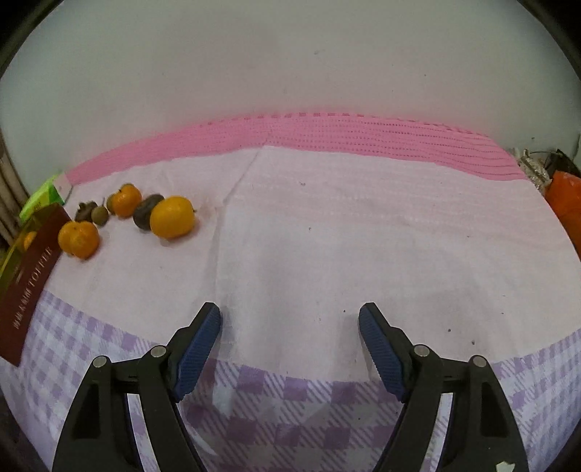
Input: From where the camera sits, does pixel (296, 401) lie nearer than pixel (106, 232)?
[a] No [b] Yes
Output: b
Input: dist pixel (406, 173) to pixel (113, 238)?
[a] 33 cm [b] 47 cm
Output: a
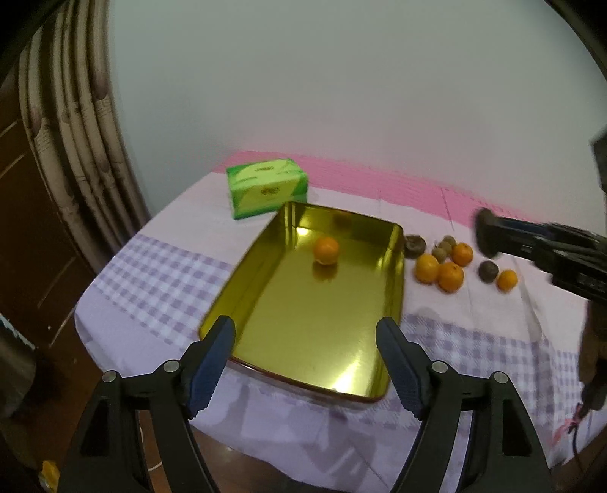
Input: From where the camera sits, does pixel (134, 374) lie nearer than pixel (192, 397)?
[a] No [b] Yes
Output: a
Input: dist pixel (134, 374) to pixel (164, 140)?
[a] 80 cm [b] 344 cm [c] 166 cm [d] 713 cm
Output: a
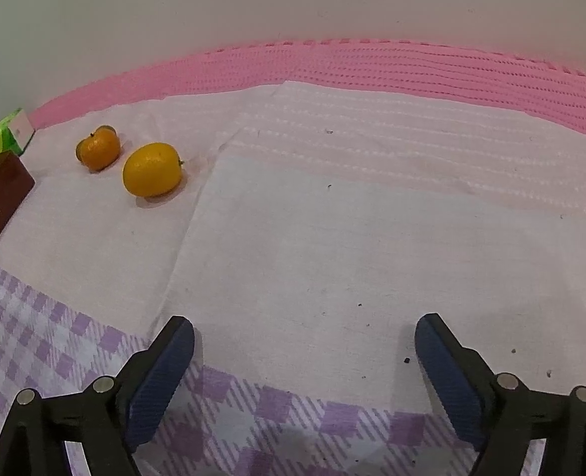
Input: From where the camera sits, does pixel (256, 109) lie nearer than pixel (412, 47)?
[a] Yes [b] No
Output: a
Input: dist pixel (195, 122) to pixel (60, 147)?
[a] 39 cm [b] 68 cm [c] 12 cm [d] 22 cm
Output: d
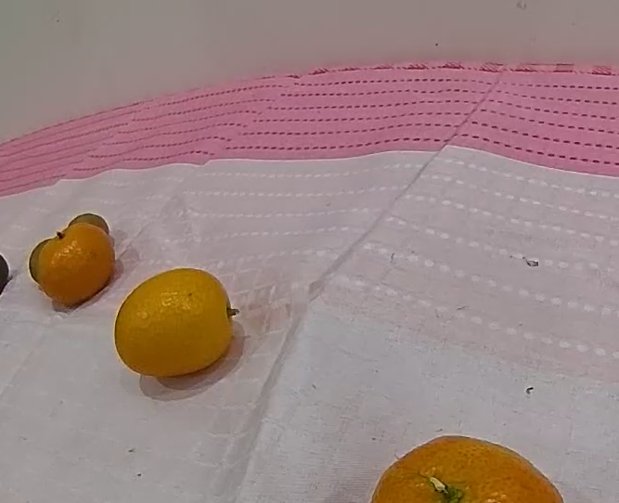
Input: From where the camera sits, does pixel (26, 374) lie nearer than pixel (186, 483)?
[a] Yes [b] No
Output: b
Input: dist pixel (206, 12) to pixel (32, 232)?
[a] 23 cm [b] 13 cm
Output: a
